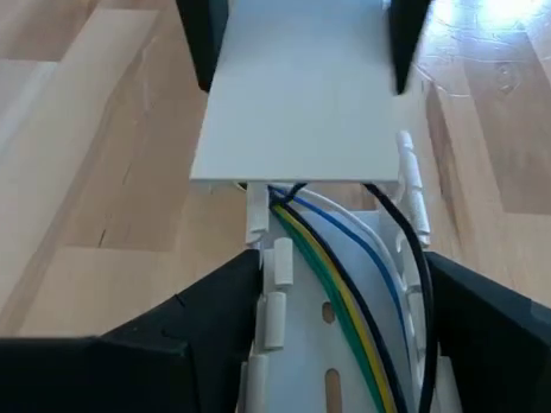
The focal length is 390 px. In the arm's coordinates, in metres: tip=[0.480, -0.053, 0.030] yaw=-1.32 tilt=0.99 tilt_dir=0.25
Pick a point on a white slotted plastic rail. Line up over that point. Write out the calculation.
White slotted plastic rail: pixel (327, 342)
Spot straight below the gripper: (338, 291)
Offset right in the image ≈ -0.004 m
Offset up in the image ≈ -0.012 m
Image right, in the arm's axes = (cos(yaw), sin(yaw)) = (cos(-1.32), sin(-1.32)) = (0.248, -0.969)
Image up, in the arm's axes = (-sin(yaw), cos(yaw)) = (0.969, 0.248)
Move = offset right × image right + offset up × image up = -0.004 × (0.248, -0.969) + (-0.012) × (0.969, 0.248) = (-0.013, 0.001) m
New position = tip + move = (0.480, -0.053) + (-0.013, 0.001) = (0.467, -0.052) m
Length of the move = √((-0.013)² + 0.001²) = 0.013 m
Already lined up (within 0.02 m)? 0.013 < 0.02, so yes
